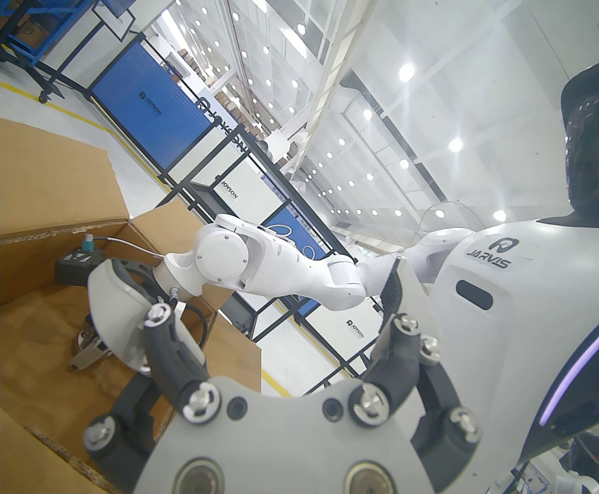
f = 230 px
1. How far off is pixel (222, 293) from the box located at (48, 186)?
Approx. 29.2 cm
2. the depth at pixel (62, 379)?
Approx. 27.3 cm
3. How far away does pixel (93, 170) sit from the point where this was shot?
Approx. 31.7 cm
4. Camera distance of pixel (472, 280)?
Approx. 31.5 cm
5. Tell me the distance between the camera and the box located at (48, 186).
Approx. 23.9 cm
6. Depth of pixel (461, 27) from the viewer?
Approx. 304.6 cm
